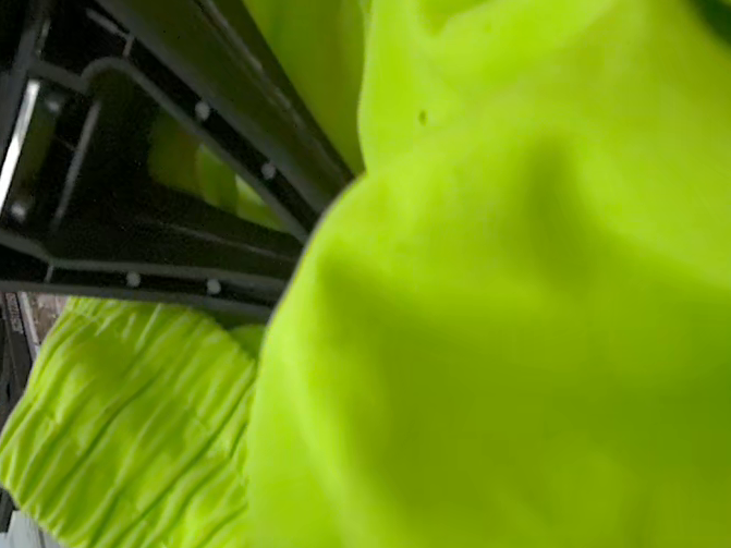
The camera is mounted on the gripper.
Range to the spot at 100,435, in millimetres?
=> 138 mm
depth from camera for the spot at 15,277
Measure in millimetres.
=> 121 mm
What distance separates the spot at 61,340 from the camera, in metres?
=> 0.140 m
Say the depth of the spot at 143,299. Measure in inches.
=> 5.0 in
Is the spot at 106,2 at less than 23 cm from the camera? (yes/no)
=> yes
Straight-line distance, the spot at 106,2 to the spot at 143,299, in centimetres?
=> 4.8 cm
